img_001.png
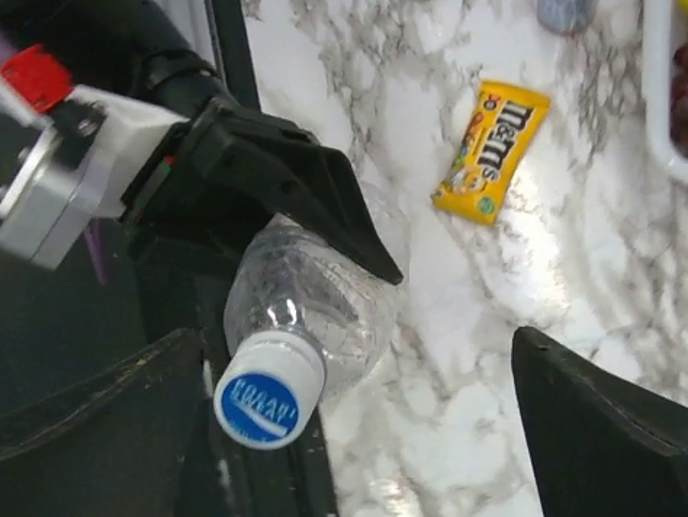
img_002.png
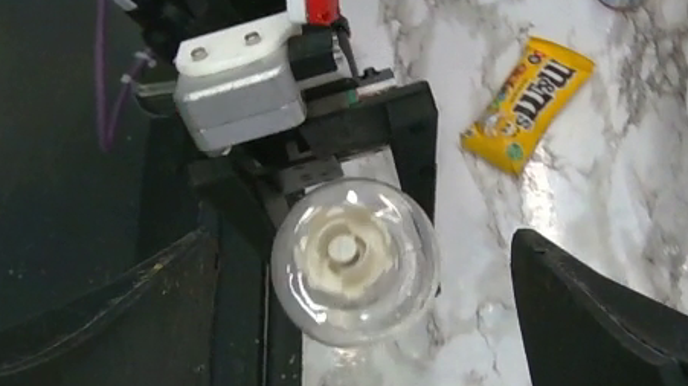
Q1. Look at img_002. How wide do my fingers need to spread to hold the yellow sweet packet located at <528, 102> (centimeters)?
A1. About 5.3 cm across.

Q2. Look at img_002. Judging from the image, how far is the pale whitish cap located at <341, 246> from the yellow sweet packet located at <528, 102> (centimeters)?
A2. About 36.5 cm, straight-line.

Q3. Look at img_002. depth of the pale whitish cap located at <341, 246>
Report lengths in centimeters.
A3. Looks like 18.7 cm.

